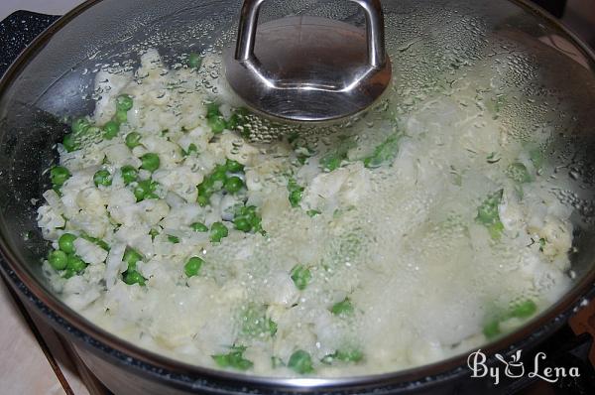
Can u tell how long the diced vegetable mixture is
Around 24.0cm
